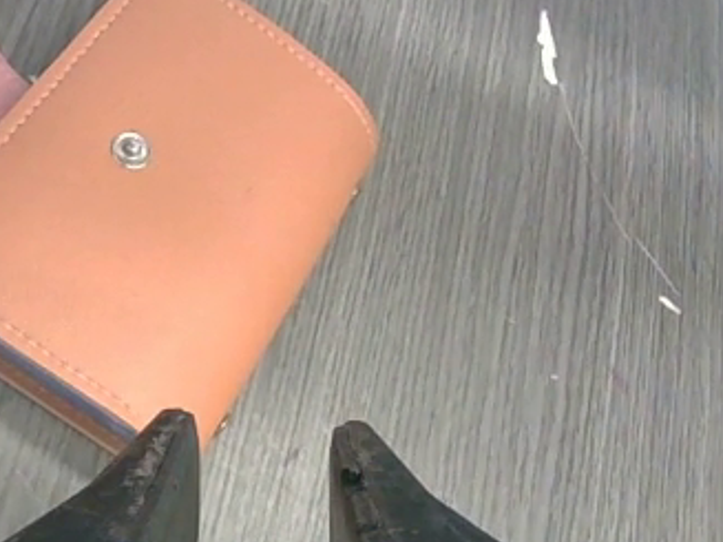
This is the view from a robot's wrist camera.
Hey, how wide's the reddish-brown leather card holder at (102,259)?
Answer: 7.4 centimetres
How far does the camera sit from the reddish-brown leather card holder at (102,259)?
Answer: 20.0 centimetres
